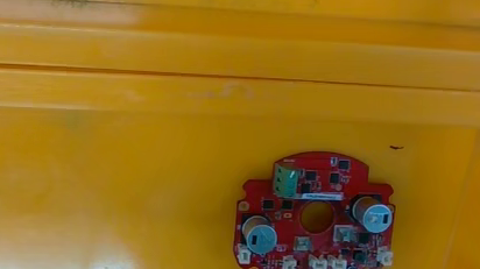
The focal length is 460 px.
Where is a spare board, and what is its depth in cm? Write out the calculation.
Location: (316, 226)
Endpoints: (235, 224), (391, 232)
Apparent size = √((391 − 235)² + (232 − 224)²) = 156 px
Actual size ≈ 9.0 cm
Depth = focal length × actual size / apparent size = 460 × 9.0 / 156 = 26.5 cm
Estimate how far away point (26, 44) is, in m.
0.165
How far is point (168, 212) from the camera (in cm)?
25.9
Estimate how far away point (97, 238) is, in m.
0.262
